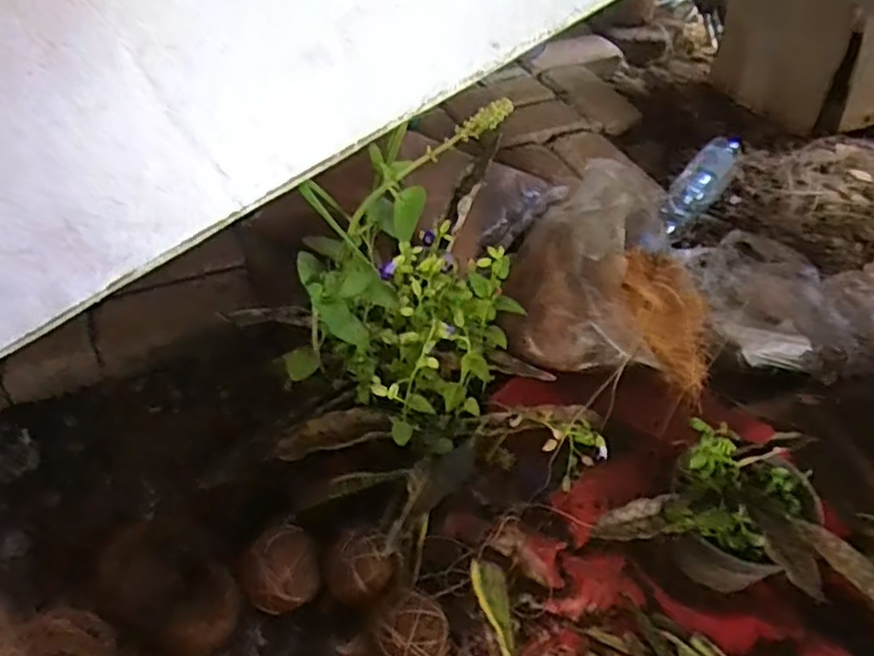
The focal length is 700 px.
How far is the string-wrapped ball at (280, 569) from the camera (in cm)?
65.7
